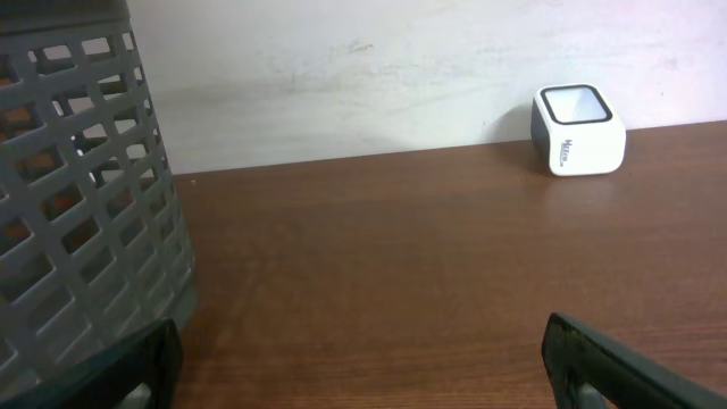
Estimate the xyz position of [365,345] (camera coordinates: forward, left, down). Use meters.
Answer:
(0.301, 0.000, 0.114)

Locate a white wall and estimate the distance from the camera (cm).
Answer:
(375, 68), 56.2 cm

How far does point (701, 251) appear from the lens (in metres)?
0.34

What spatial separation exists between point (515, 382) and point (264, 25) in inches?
21.37

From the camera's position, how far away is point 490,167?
1.761ft

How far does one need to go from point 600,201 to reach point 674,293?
0.492 ft

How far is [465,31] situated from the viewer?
0.53 metres

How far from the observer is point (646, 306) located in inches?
11.74

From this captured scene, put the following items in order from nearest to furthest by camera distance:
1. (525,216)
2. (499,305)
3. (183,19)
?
1. (499,305)
2. (525,216)
3. (183,19)

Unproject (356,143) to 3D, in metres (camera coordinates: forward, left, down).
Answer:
(0.629, 0.015, -0.105)

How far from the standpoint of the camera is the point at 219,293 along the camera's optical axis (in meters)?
0.38

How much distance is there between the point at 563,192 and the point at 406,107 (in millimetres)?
266

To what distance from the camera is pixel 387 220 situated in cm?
45.4

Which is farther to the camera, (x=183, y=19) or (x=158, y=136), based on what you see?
(x=183, y=19)

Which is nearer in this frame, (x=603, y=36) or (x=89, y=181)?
(x=89, y=181)

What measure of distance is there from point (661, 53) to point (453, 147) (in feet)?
1.04

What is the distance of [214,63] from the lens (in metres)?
0.57

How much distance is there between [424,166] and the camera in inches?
22.35
